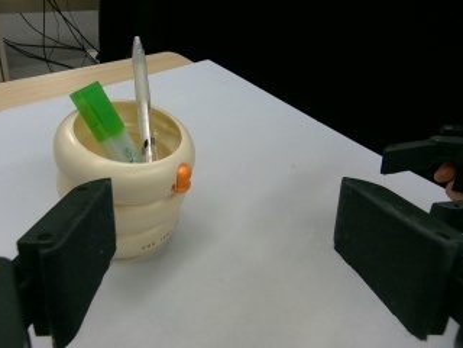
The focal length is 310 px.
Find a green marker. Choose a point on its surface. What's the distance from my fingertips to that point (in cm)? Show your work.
Where the fingertips would meet: pixel (229, 192), depth ≈ 11.2 cm
Green marker: pixel (104, 118), depth ≈ 22.8 cm
Forward = object depth - fingertip depth = 22.8 - 11.2 = 11.6 cm
Right of the fingertips ≈ -8.0 cm
Down from the fingertips ≈ -4.7 cm
Total distance = sqrt(forward^2 + right^2 + down^2) = sqrt(11.6^2 + (-8.0)^2 + (-4.7)^2) = 14.9 cm
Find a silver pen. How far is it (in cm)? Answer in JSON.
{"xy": [142, 90], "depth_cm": 24.6}
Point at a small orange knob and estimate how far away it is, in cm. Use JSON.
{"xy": [181, 174], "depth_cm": 21.4}
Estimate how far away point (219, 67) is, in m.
0.616
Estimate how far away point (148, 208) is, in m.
0.220
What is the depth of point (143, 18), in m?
1.281
